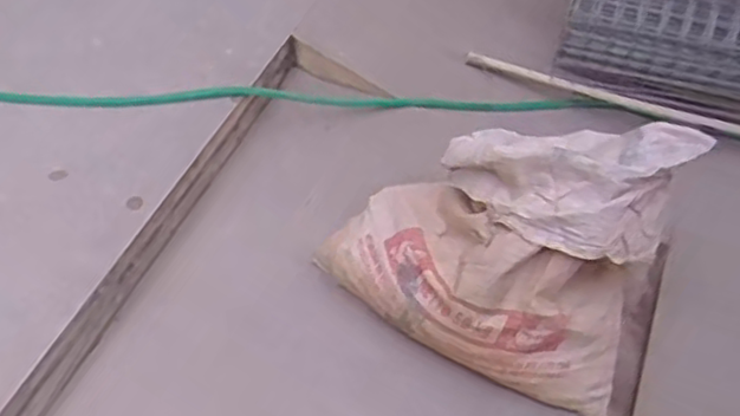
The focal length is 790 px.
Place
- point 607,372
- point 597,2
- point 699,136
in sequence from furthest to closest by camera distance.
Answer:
point 597,2 > point 607,372 > point 699,136

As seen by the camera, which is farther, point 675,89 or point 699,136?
point 675,89

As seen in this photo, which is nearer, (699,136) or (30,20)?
(699,136)

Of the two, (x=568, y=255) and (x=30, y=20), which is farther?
(x=30, y=20)

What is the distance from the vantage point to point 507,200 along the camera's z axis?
3.868ft

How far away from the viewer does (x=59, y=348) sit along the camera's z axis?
1245mm

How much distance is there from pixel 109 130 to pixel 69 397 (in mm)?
513

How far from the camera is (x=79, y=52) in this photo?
167.0 cm

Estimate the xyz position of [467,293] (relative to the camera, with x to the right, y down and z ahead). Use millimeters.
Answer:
(147, 129, 1194)

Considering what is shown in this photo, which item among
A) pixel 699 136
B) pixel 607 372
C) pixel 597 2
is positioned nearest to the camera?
pixel 699 136

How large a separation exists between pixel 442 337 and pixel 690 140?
455 mm

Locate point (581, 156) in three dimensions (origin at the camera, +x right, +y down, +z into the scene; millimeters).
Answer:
(292, -71, 1103)

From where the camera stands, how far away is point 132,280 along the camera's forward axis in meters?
1.342

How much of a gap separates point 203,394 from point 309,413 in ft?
0.612

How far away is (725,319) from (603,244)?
611mm

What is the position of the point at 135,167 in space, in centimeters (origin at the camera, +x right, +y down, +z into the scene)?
(-45.2, -7.9, 151.1)

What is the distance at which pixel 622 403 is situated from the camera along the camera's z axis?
146.7 centimetres

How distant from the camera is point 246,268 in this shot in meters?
1.395

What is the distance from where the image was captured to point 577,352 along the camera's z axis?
1189mm

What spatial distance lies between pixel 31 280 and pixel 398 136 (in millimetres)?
716

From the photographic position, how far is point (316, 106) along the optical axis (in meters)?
1.576

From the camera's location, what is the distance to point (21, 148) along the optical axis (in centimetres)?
145.1

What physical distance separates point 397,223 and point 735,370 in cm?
71.6
